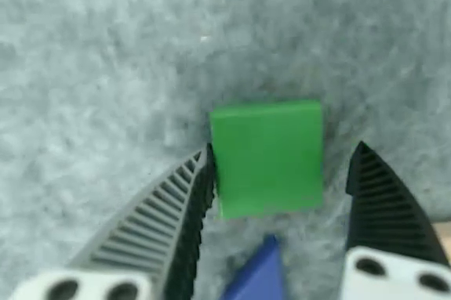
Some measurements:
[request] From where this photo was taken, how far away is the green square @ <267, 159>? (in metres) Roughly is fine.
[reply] 0.11 metres
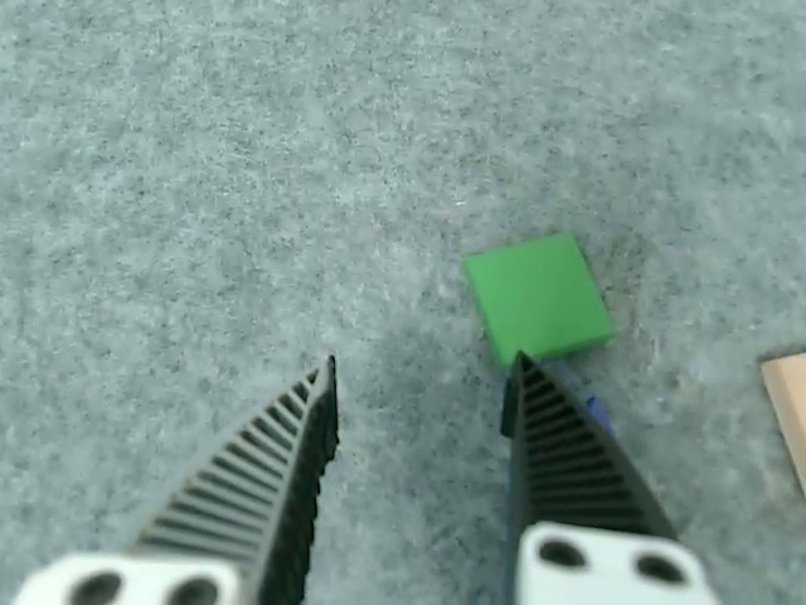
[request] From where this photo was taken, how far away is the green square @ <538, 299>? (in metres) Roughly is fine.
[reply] 0.17 metres
